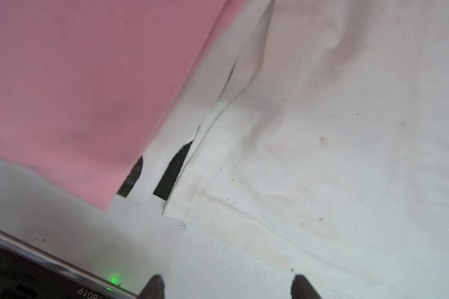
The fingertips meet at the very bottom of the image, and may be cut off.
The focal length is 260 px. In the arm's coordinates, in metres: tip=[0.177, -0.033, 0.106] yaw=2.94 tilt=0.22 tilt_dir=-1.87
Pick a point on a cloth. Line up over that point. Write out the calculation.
Cloth: at (400, 163)
Where the gripper would land: (221, 181)
Gap right in the picture: about 0.126 m
Gap up in the picture: about 0.012 m
Picture right, in the arm's axes = (cos(yaw), sin(yaw)) = (cos(2.94), sin(2.94)) = (-0.980, 0.200)
Picture up, in the arm's axes = (-sin(yaw), cos(yaw)) = (-0.200, -0.980)
Move = gap right * picture right + gap up * picture up = 0.126 * (-0.980, 0.200) + 0.012 * (-0.200, -0.980) = (-0.126, 0.013) m
Target = tip + move = (0.177, -0.033) + (-0.126, 0.013) = (0.051, -0.020) m
Length of the move = sqrt((-0.126)^2 + 0.013^2) = 0.127 m
Lined up before the move (within 0.02 m)? 0.127 >= 0.02, so no
